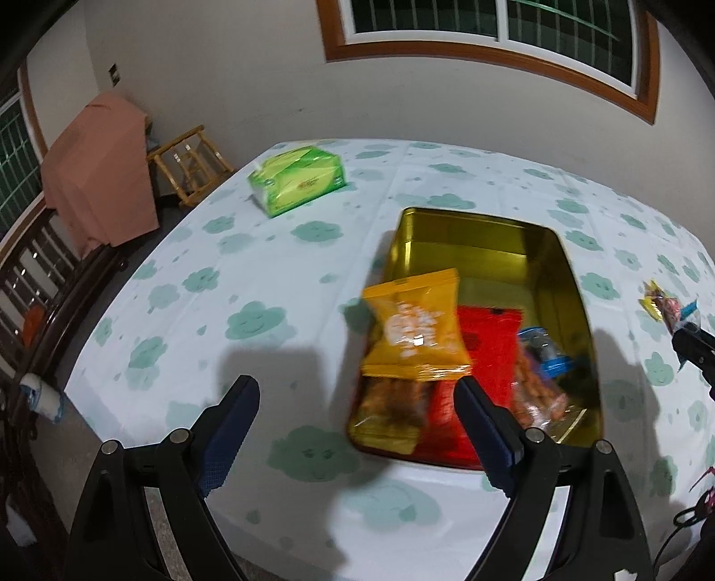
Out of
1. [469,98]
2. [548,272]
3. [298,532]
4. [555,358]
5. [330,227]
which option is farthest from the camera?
[469,98]

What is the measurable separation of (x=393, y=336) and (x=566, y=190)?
1.630ft

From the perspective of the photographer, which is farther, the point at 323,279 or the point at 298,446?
the point at 323,279

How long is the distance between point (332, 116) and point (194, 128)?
0.85 meters

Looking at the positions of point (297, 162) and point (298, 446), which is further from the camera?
point (297, 162)

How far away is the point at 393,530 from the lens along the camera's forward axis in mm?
142

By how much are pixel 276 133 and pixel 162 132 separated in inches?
41.21

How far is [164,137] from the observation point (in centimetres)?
137.7

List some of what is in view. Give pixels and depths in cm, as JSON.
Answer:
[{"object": "orange packet", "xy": [416, 331], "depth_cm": 15.8}, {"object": "green tissue pack", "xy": [297, 179], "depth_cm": 37.0}, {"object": "gold tin box", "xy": [474, 233], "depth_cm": 27.5}, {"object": "wooden stool", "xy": [190, 163], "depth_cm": 130.9}, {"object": "red packet", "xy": [487, 349], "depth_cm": 16.6}]

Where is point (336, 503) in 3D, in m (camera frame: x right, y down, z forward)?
(-0.014, 0.141, 0.158)

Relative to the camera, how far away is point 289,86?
1008 mm

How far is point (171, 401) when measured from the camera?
8.57 inches

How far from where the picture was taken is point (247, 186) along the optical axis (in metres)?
0.48

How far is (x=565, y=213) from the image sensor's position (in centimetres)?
33.3

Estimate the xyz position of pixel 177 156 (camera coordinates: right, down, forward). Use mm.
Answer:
(-1011, -835, 1146)

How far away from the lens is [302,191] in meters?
0.38

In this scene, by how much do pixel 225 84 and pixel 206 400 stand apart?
5.409 ft

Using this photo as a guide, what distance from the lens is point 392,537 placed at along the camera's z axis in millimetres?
138
